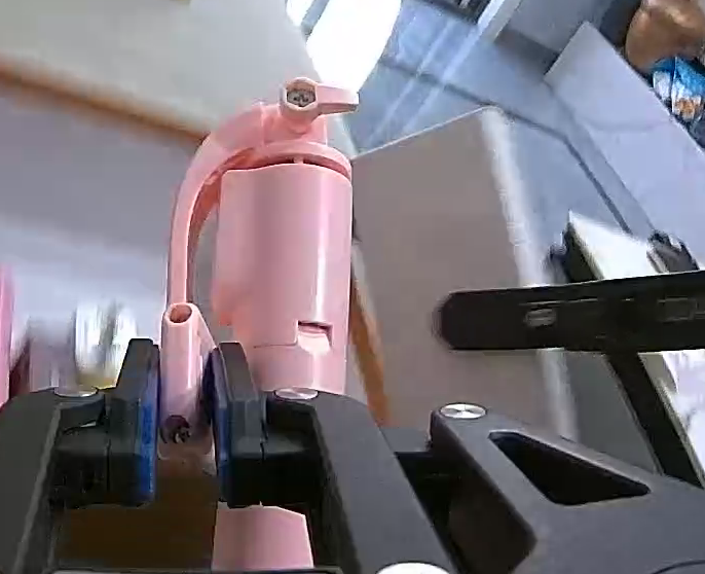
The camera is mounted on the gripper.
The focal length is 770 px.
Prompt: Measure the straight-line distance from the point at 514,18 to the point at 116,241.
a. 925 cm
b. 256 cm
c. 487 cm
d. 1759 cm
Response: b. 256 cm

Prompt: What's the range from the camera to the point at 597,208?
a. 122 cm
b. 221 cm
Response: b. 221 cm

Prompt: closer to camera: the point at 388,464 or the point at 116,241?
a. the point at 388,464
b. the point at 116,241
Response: a. the point at 388,464

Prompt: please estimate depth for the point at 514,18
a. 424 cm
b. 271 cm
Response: b. 271 cm

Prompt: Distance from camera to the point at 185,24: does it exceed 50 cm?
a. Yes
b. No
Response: a. Yes

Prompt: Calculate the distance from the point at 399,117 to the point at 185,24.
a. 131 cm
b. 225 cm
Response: a. 131 cm

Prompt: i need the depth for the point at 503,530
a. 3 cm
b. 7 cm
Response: b. 7 cm

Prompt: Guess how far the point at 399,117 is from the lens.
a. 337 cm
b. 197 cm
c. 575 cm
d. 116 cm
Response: b. 197 cm

